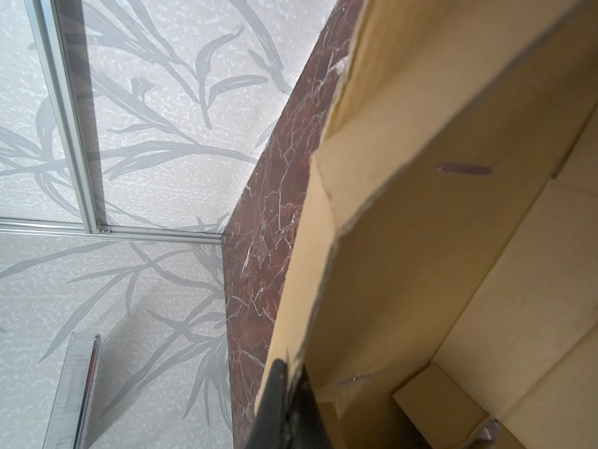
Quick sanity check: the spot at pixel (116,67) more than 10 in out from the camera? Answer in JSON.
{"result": true}
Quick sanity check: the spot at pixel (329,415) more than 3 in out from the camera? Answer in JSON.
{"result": true}
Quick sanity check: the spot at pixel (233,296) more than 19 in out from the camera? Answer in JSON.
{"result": true}
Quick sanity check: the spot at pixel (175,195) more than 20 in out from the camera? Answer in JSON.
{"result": true}
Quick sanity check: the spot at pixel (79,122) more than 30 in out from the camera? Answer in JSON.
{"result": false}
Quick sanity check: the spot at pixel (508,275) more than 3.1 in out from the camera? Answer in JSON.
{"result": true}
